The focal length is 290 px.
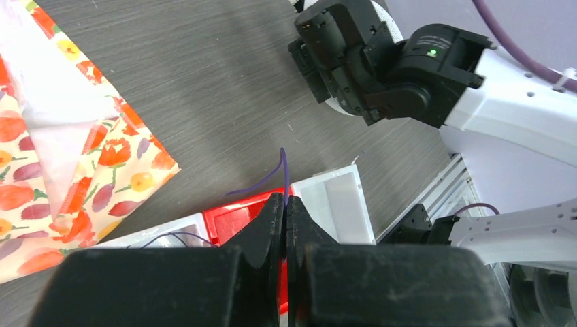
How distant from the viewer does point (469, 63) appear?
0.252 meters

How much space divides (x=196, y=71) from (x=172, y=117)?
7.8 centimetres

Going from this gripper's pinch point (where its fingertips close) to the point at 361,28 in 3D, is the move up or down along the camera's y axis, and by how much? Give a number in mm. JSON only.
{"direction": "up", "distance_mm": 139}

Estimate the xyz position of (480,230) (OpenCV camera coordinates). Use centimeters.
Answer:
(27.3, 9.3, 41.4)

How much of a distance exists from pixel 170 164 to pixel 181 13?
0.726 feet

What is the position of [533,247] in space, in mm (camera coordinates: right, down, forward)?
(294, 98, 348)

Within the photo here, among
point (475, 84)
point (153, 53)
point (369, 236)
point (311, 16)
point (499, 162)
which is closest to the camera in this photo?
point (475, 84)

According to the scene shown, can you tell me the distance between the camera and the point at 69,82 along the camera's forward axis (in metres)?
0.338

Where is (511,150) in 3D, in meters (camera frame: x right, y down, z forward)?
(0.498, -0.034, 0.650)

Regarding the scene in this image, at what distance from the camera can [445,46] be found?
0.250 meters

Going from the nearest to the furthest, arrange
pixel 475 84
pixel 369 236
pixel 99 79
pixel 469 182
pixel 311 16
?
pixel 475 84 < pixel 311 16 < pixel 99 79 < pixel 369 236 < pixel 469 182

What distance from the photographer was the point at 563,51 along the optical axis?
506mm

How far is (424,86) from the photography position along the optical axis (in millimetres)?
250

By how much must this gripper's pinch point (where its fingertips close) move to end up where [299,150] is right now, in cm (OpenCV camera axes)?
(2.0, -4.2, 34.7)

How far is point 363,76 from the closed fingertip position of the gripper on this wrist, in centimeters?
18.3

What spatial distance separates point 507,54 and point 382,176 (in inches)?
14.42

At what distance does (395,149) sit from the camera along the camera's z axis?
621mm

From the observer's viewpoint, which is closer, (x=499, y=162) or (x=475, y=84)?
(x=475, y=84)

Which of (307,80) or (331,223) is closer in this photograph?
(307,80)

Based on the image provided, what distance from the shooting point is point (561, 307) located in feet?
2.388

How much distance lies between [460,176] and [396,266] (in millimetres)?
817

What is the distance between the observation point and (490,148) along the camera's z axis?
2.241 ft

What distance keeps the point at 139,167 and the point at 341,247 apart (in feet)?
1.223

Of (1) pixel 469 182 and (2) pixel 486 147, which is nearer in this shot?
(2) pixel 486 147

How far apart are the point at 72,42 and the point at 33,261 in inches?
9.80

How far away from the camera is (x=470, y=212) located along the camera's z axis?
735 millimetres

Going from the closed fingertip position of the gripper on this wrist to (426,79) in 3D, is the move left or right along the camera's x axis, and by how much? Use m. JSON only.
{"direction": "right", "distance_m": 0.119}
